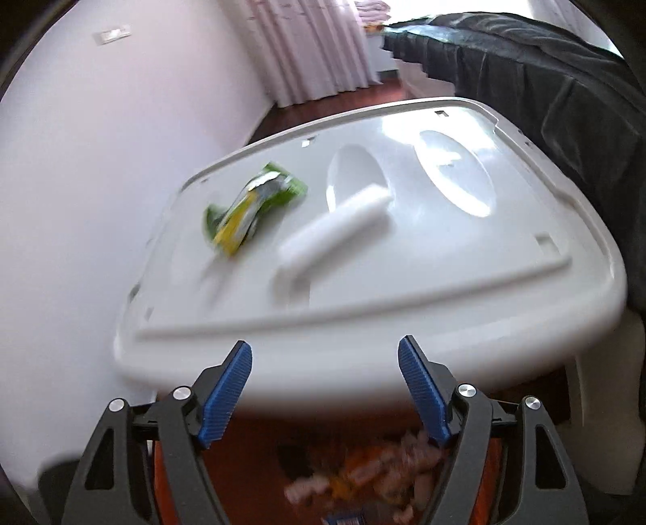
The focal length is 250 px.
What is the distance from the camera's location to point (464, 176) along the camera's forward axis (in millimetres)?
223

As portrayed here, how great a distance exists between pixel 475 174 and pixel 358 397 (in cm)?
25.1

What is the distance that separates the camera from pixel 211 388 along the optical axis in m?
0.074

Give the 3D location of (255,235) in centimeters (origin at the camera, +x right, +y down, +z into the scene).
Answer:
(-8.0, -5.1, 27.3)

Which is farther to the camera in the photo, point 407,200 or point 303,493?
point 303,493

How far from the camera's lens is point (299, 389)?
15.8 centimetres

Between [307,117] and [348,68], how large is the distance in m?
0.564

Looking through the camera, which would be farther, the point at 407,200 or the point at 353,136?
the point at 353,136

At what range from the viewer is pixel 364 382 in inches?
5.81

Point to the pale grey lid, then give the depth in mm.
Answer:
(404, 259), 194 mm

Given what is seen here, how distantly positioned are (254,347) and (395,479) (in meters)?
0.334

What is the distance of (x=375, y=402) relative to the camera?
14.8cm

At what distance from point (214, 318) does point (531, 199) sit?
0.344 metres

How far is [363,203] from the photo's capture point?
0.706ft

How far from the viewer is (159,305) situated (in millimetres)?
268

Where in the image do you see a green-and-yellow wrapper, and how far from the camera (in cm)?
(254, 206), 26.0 cm

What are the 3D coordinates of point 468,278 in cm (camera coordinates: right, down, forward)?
(10.7, -0.2, 16.5)

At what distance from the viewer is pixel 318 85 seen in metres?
1.465

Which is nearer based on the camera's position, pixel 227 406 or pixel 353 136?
pixel 227 406
